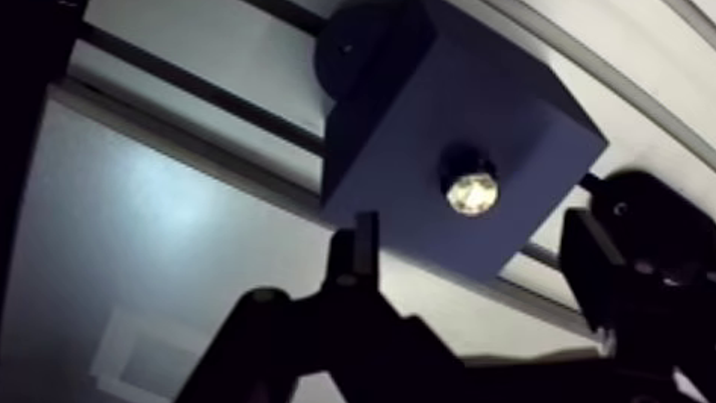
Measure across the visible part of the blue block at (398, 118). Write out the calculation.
Real size ≈ 11.1 cm
Opposite edges: (313, 64), (550, 214)
Apparent size = √((550 − 313)² + (214 − 64)²) = 280 px
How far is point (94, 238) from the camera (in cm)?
27.5
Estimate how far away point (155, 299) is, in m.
0.300
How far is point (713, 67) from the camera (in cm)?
25.2
